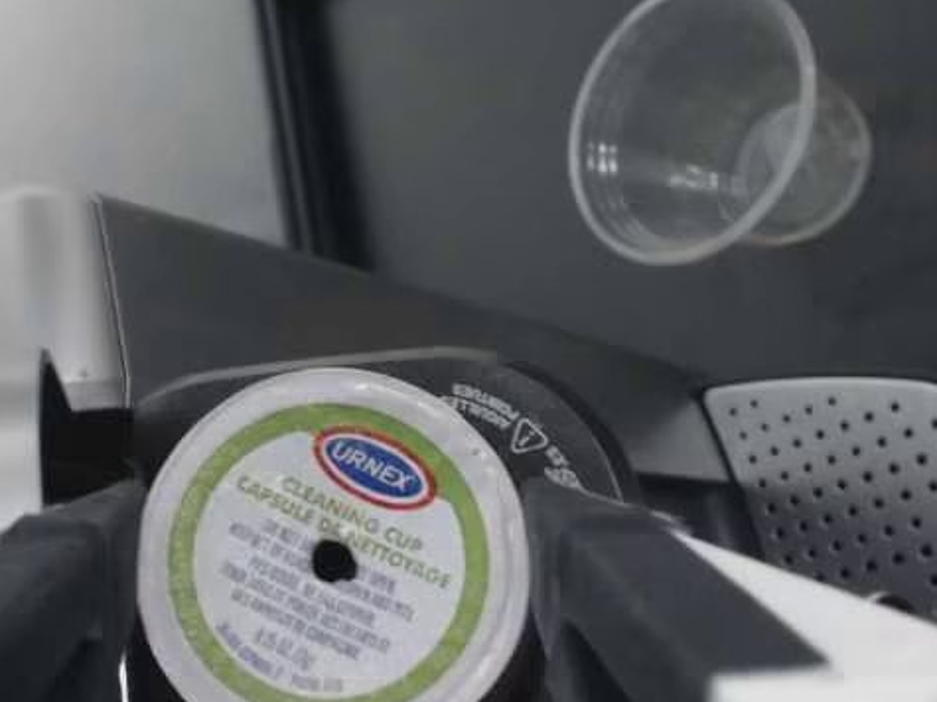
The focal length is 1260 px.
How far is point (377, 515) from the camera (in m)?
0.187
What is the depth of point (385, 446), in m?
0.188
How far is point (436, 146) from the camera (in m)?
0.579
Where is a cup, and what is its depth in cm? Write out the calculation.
Location: (713, 139)
Endpoints: (570, 144), (843, 92)
Span in pixels = sqrt((843 - 570)^2 + (144 - 92)^2) = 278 px
Real span ≈ 9.4 cm
Depth = focal length * real span / span in pixels = 1260 * 9.4 / 278 = 42.6 cm
